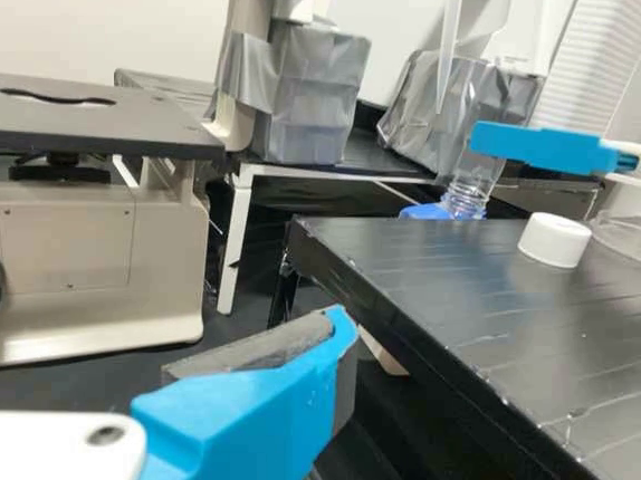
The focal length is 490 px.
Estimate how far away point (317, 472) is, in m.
0.329
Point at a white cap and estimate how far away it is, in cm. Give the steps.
Position in the image: (555, 240)
Opposite edges: (545, 262), (563, 218)
Size in pixels = √((563 − 545)² + (262 − 218)²) = 48 px
True size ≈ 3.3 cm
Depth = focal length × true size ÷ size in pixels = 490 × 3.3 ÷ 48 = 33.7 cm
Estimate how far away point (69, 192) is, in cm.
36.4
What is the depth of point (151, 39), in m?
0.928
